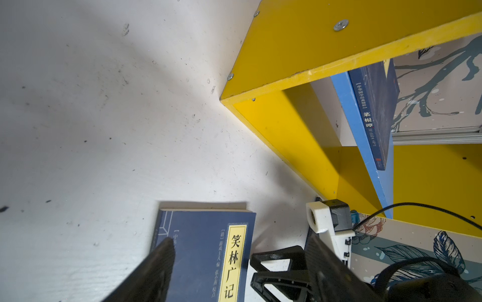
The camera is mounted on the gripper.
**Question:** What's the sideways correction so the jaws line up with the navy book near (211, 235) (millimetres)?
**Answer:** 31mm to the left

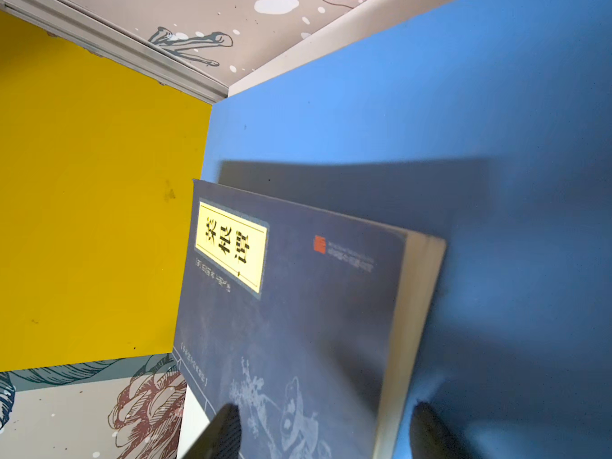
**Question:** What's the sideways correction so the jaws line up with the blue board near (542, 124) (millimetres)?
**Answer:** 59mm to the right

